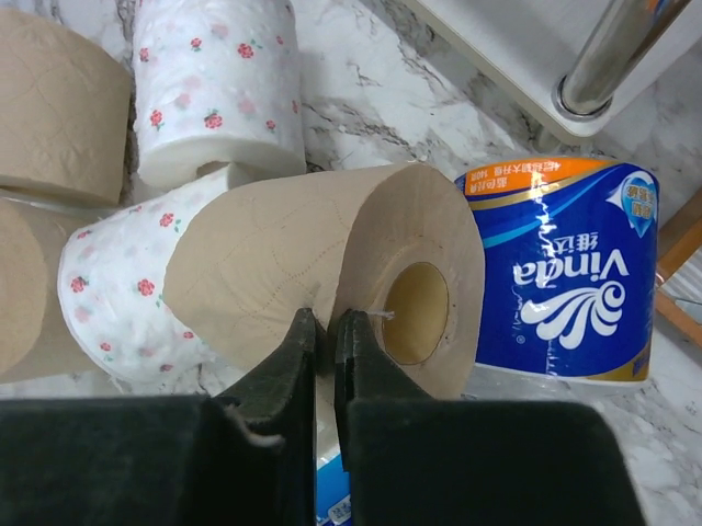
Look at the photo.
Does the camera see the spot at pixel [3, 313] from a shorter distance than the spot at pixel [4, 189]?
yes
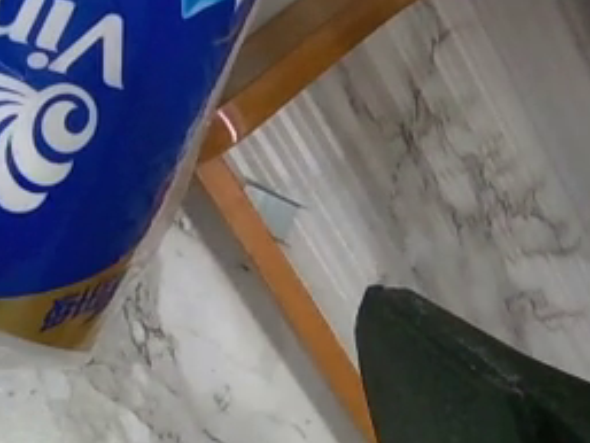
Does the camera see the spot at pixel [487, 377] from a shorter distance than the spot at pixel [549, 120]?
yes
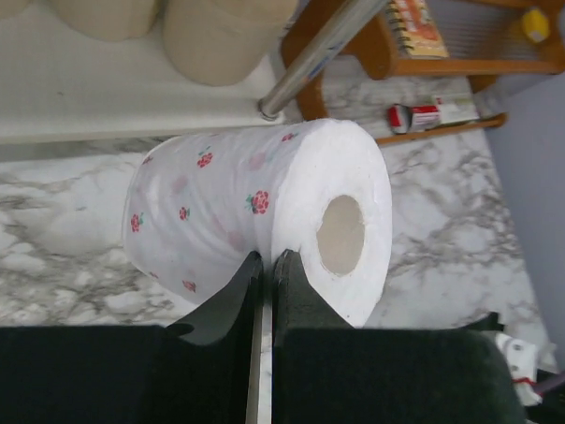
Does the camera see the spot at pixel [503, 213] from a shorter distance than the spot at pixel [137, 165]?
no
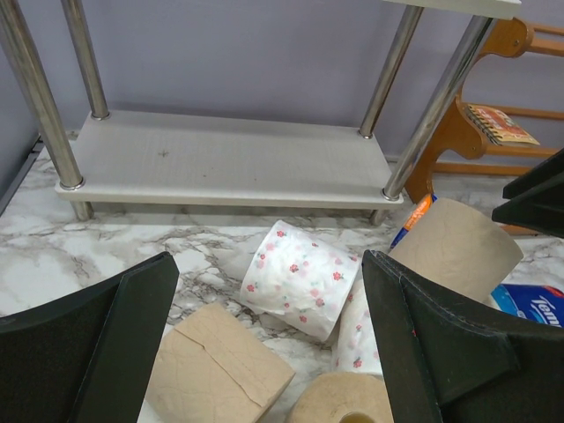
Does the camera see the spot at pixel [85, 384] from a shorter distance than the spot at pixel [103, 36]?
yes
